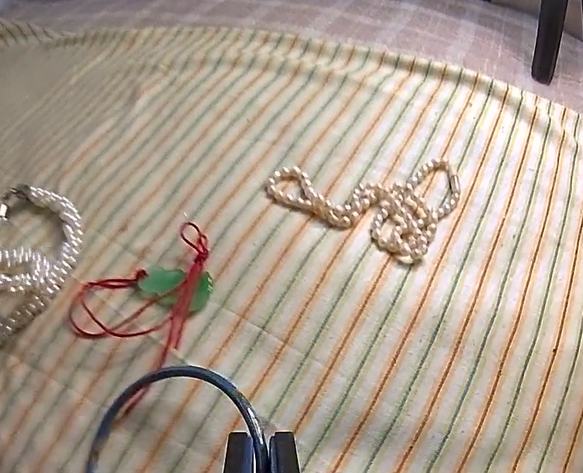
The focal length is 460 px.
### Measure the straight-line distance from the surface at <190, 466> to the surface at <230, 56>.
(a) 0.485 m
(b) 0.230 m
b

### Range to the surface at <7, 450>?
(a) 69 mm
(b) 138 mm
b

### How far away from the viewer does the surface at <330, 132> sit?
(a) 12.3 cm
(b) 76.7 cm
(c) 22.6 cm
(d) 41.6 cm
c

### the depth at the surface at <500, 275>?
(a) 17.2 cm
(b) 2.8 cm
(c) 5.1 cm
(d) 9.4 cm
a

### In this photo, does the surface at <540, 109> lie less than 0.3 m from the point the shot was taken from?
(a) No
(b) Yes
b

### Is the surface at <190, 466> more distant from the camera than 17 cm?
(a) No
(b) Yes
a

